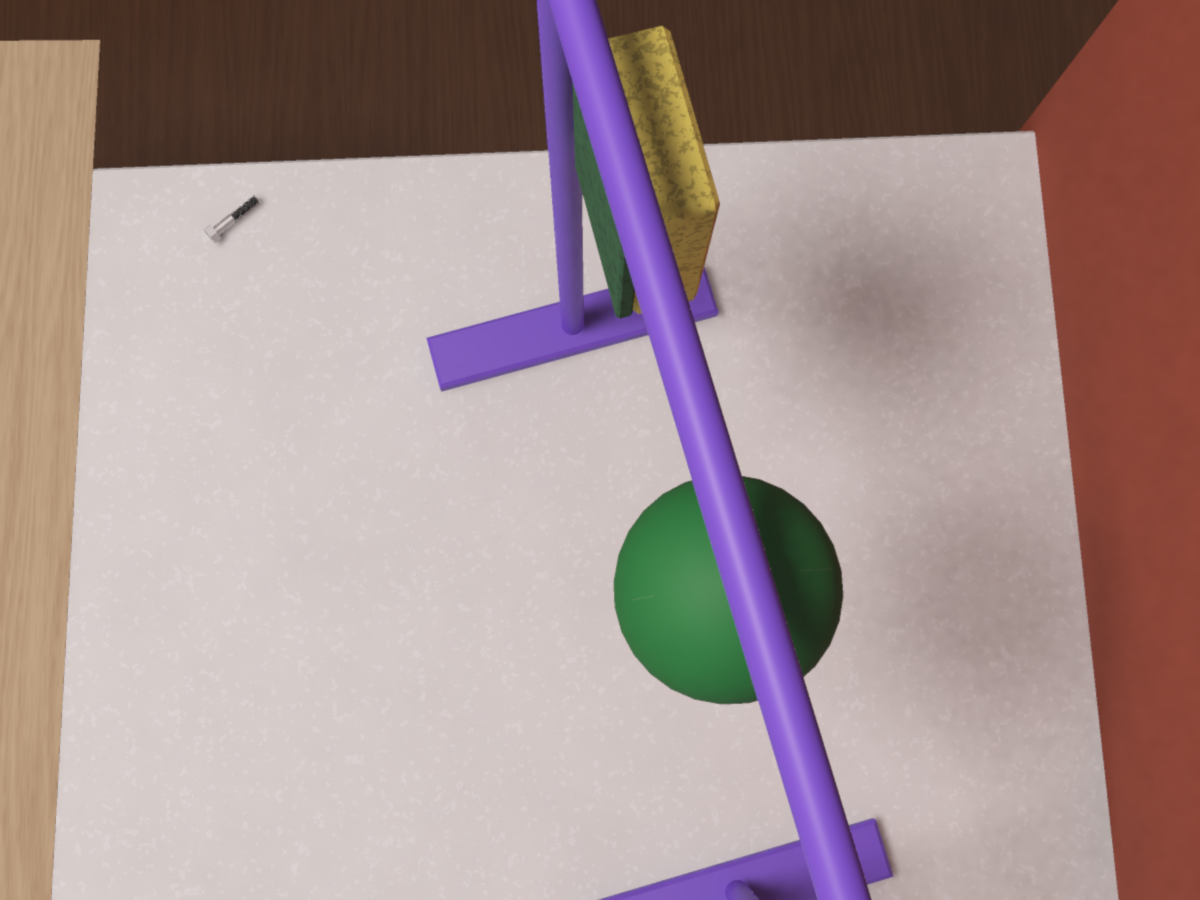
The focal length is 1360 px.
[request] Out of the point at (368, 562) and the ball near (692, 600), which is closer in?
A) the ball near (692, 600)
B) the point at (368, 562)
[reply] A)
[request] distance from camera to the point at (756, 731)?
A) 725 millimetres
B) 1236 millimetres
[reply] A)
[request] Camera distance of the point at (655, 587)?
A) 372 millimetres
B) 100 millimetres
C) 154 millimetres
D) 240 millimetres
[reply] A)
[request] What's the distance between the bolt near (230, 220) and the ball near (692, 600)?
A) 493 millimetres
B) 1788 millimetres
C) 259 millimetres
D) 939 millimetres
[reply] A)
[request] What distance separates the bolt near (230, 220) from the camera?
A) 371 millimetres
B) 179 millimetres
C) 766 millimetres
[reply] C)
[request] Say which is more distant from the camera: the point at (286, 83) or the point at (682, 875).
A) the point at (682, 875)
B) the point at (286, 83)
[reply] B)
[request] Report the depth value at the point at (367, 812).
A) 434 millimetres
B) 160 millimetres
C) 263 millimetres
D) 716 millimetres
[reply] D)
